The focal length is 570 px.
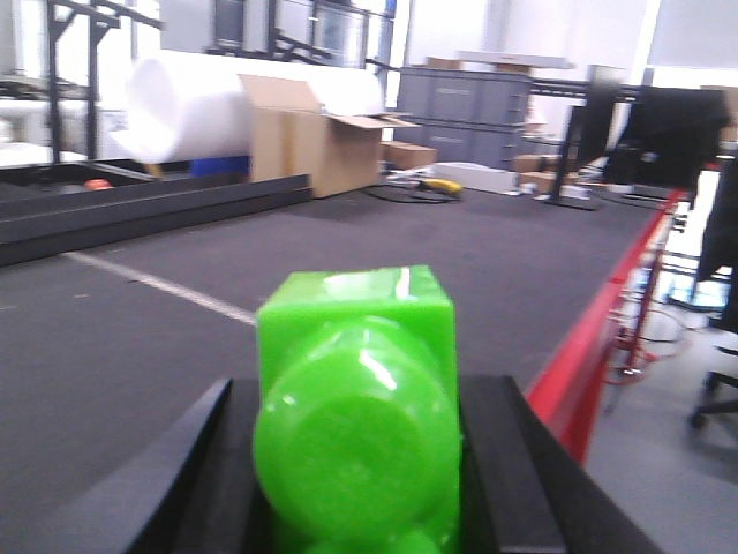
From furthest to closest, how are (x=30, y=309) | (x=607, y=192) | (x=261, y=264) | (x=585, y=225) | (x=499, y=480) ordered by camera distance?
(x=607, y=192) > (x=585, y=225) > (x=261, y=264) > (x=30, y=309) > (x=499, y=480)

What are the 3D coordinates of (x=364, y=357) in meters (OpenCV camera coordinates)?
(0.001, 0.016, 0.085)

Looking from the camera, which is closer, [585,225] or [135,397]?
[135,397]

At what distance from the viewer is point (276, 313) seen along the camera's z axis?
0.323 ft

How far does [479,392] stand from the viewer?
0.107m

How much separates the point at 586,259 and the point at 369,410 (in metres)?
1.382

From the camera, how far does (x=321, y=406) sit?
3.20 inches

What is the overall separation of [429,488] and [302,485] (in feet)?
0.060

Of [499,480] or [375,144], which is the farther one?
[375,144]

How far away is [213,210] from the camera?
140.5 cm

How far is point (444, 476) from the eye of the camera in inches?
3.34

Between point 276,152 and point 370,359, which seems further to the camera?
point 276,152

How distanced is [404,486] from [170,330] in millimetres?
771

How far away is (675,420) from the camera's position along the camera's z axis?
85.72 inches

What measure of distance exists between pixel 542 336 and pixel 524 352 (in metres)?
0.082

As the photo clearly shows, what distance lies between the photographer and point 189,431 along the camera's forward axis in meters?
0.099

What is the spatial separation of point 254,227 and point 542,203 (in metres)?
1.103

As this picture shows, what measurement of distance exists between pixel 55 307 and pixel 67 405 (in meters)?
0.298

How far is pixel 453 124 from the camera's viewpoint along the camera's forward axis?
2642mm

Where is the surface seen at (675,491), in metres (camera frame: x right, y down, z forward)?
(1.009, 0.757, 1.811)

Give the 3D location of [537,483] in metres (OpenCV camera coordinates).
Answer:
(0.027, 0.034, 0.085)

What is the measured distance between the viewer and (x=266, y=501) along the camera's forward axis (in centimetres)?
9.2

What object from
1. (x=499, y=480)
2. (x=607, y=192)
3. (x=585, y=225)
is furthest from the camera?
(x=607, y=192)
